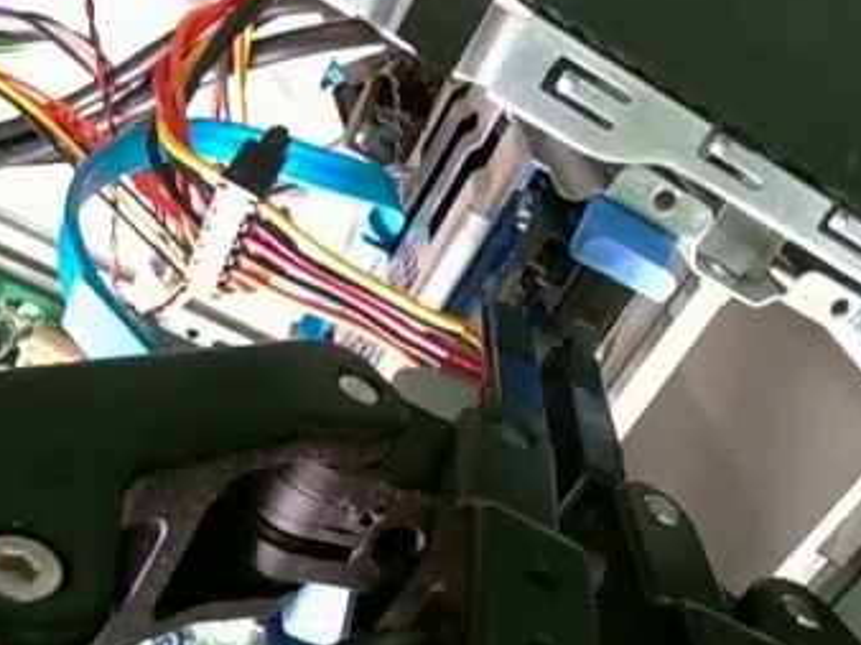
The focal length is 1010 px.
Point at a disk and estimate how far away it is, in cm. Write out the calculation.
Location: (627, 248)
Opposite edges: (577, 221), (680, 276)
Size in the image = sqrt((680 - 577)^2 + (276 - 221)^2) = 117 px
Actual size: about 1.8 cm
Depth = focal length * actual size / size in the image = 1010 * 1.8 / 117 = 15.5 cm
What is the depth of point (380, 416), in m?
0.110
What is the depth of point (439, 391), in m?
0.134
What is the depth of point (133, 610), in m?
0.094
